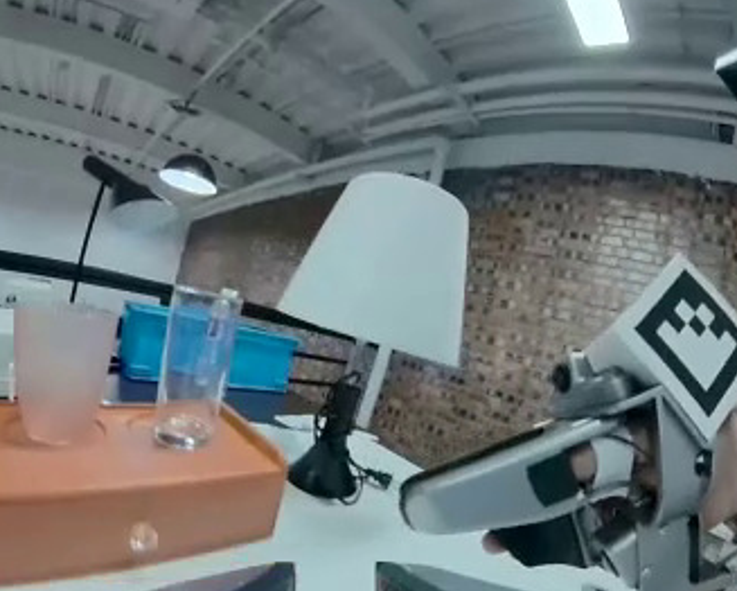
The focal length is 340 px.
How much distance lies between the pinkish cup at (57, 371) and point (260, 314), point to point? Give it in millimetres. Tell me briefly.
About 1722 millimeters, straight-line.
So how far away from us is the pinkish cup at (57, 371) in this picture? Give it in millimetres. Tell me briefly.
Around 169 millimeters.
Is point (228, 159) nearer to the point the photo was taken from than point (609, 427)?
no
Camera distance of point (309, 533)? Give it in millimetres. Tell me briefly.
Approximately 263 millimeters.
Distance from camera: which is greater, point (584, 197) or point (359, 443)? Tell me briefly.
It would be point (584, 197).
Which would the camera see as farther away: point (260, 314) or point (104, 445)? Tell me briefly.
point (260, 314)
